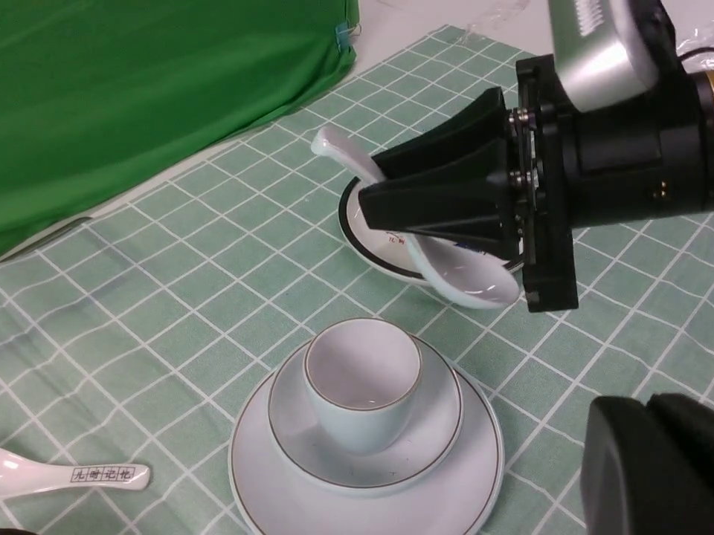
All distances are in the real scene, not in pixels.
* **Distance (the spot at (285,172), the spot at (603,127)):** 473 mm
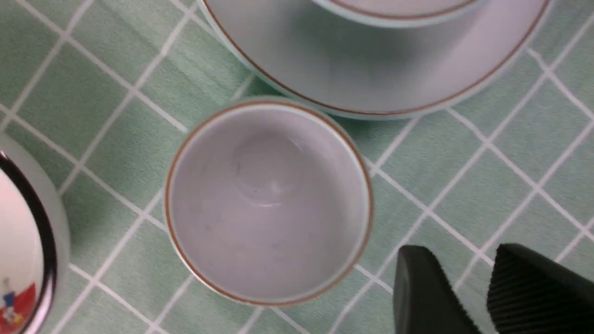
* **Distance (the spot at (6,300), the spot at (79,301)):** 35 mm
